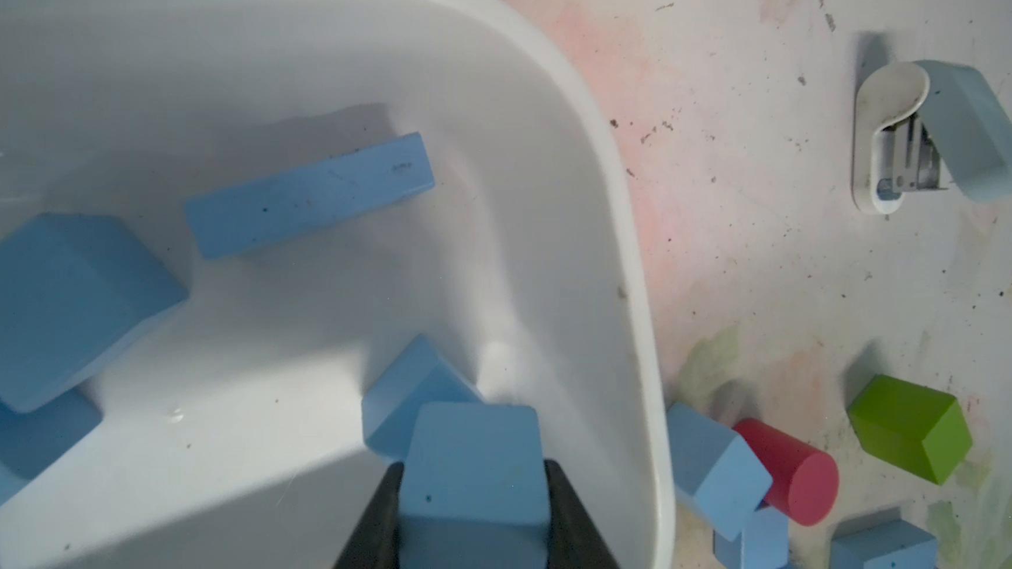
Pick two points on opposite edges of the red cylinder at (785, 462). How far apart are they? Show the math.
Real span ≈ 2.8 cm
Edges: (766, 502), (796, 439)
Span in the image = √((796 − 766)² + (502 − 439)²) = 70 px
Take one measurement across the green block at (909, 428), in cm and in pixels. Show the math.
Real span ≈ 3.9 cm
Edges: (893, 464), (927, 388)
Span in the image = √((927 − 893)² + (464 − 388)²) = 83 px
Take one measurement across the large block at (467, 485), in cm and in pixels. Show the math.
Real span ≈ 2.9 cm
Edges: (401, 485), (547, 485)
Span in the image = 547 − 401 = 146 px
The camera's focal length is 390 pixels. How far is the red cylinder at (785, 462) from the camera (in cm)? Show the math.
Distance from the camera = focal length × real span ÷ span in the image = 390 × 2.8 ÷ 70 = 15.6 cm
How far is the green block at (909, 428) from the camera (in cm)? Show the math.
Distance from the camera = focal length × real span ÷ span in the image = 390 × 3.9 ÷ 83 = 18.3 cm
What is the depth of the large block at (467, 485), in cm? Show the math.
Distance from the camera = focal length × real span ÷ span in the image = 390 × 2.9 ÷ 146 = 7.7 cm
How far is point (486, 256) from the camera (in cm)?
14.0
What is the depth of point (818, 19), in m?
0.185
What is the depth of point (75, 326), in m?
0.087
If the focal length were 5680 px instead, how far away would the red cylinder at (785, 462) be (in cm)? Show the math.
Distance from the camera = focal length × real span ÷ span in the image = 5680 × 2.8 ÷ 70 = 227.2 cm
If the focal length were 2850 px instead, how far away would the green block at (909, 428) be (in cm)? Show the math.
Distance from the camera = focal length × real span ÷ span in the image = 2850 × 3.9 ÷ 83 = 133.9 cm
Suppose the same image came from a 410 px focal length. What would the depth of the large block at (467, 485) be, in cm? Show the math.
Distance from the camera = focal length × real span ÷ span in the image = 410 × 2.9 ÷ 146 = 8.1 cm
